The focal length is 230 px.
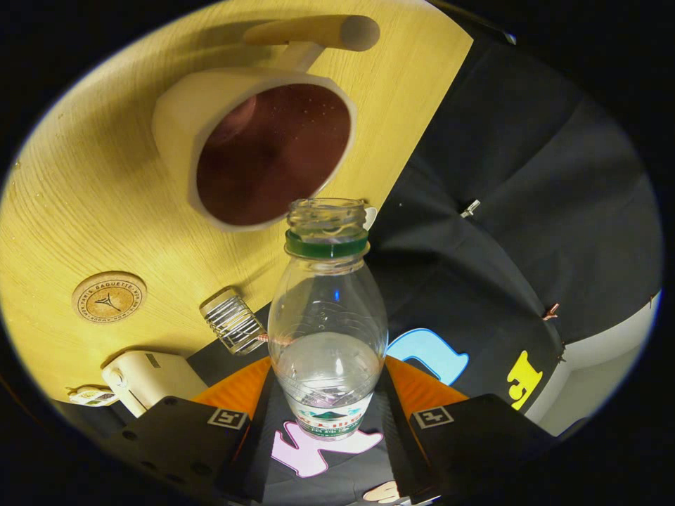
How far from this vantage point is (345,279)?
0.300ft

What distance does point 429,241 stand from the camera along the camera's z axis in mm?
880

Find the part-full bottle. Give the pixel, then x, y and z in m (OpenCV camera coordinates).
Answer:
[326,330], at (-0.004, 0.037, 0.091)

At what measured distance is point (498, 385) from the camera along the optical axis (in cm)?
57.8

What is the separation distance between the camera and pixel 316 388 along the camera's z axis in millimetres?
93

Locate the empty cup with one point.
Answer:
(258, 151)

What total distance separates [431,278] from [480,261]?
0.296 meters

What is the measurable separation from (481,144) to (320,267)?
36.63 inches

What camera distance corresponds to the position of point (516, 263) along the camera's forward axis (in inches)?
31.33

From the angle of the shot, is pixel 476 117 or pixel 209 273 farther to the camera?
pixel 476 117

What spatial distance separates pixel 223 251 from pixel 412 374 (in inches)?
10.67

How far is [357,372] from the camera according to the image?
94 millimetres

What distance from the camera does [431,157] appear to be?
82.3 centimetres

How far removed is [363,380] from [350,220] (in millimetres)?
87

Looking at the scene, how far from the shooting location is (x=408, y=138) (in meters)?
0.425

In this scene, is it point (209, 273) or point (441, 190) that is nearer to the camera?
point (209, 273)

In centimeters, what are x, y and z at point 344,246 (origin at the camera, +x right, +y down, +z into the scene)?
(0.3, -0.3, 8.6)

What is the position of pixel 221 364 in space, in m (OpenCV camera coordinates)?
(-0.311, 0.340, 0.491)

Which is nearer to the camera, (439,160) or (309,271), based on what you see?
(309,271)
